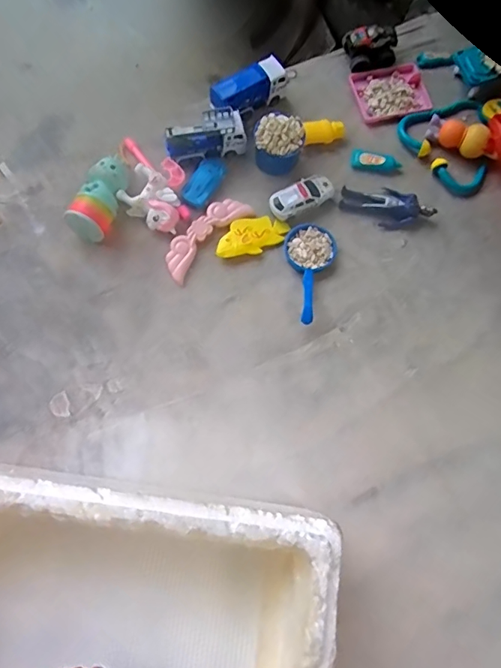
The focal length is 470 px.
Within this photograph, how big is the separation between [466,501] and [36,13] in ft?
5.21

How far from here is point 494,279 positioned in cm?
60.8

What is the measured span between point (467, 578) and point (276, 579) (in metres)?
0.21

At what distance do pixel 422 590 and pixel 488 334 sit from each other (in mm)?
311

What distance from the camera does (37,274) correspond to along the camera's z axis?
608mm

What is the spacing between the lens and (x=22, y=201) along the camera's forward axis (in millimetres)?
634

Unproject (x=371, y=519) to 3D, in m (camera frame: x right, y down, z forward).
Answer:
(0.137, 0.210, 0.529)

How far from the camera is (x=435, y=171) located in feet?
2.08

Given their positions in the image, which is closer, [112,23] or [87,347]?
[87,347]

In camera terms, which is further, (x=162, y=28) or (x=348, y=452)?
(x=162, y=28)

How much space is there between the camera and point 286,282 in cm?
60.9

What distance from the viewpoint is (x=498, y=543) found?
517mm

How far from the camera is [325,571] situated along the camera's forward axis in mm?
381

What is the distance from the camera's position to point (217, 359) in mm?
582

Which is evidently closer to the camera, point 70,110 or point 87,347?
point 87,347

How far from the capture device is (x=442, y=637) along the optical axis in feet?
1.63

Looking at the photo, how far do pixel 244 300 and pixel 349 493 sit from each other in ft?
0.87

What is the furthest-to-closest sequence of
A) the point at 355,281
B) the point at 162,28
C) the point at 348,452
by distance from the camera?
the point at 162,28, the point at 355,281, the point at 348,452

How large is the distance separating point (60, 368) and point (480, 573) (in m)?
0.54

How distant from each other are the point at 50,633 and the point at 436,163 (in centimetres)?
72.3

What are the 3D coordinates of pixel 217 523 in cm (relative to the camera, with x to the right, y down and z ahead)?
(-2.7, 15.9, 39.2)

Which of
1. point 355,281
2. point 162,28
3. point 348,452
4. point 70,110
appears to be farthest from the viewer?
point 162,28

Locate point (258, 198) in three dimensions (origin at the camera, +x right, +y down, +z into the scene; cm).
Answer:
(1.1, -18.6, 64.1)
